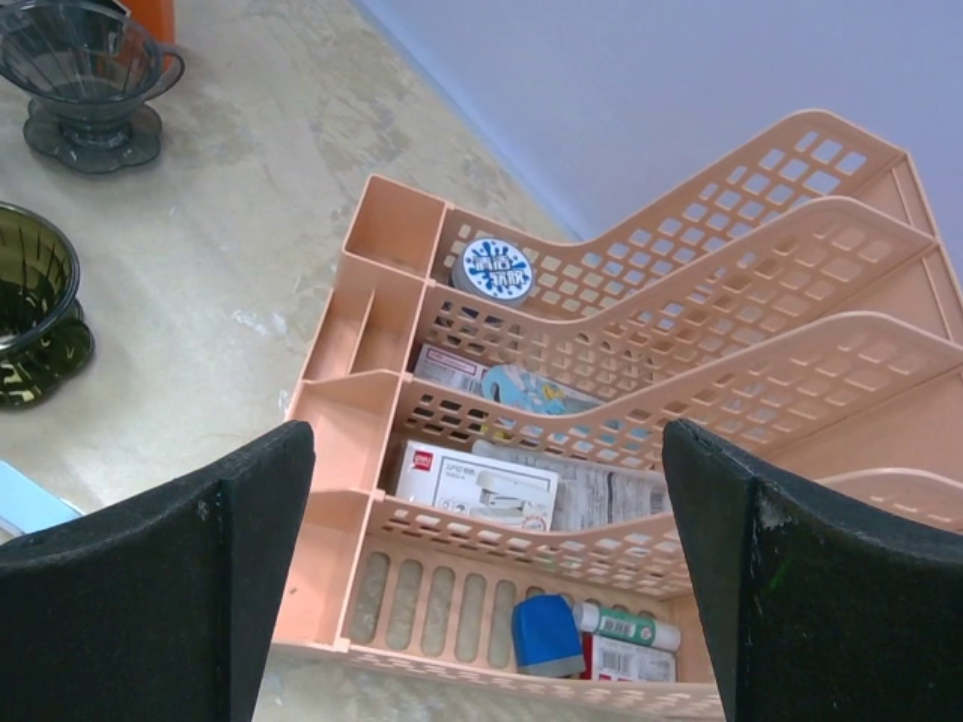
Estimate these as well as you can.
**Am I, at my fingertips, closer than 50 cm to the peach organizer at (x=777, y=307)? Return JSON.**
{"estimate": true}

